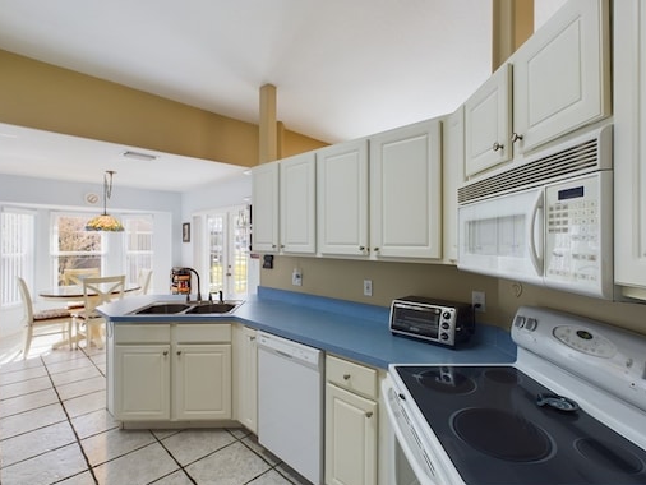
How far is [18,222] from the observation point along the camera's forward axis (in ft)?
16.6

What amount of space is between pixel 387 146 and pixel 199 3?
4.56ft

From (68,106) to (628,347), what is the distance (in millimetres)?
3672

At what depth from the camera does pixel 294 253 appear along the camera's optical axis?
2.60 m

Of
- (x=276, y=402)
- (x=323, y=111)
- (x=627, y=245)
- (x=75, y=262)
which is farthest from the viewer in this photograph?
(x=75, y=262)

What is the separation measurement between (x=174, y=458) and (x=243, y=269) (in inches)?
124

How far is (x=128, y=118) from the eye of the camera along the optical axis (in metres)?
2.93

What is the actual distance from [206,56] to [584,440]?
9.67 feet

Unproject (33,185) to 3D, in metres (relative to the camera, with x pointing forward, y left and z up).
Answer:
(4.93, 4.38, 0.88)

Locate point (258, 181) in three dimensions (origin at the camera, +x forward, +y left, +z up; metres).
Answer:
(2.92, 0.58, 0.55)

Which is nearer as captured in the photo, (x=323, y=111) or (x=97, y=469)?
(x=97, y=469)

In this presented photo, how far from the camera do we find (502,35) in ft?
5.06

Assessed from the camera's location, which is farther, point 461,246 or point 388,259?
point 388,259

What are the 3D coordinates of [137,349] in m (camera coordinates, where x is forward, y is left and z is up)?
(2.48, 1.37, -0.78)

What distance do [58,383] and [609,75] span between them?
4.60 meters

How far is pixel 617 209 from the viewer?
2.51 ft

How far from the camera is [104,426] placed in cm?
263

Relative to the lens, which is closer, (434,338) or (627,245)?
(627,245)

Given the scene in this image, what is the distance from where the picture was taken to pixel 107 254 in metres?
5.98

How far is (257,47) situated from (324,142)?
2.42m

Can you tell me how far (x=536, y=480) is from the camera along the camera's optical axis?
2.73ft

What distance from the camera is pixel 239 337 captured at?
246 cm

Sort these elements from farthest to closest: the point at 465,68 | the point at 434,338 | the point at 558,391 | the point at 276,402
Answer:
1. the point at 465,68
2. the point at 276,402
3. the point at 434,338
4. the point at 558,391
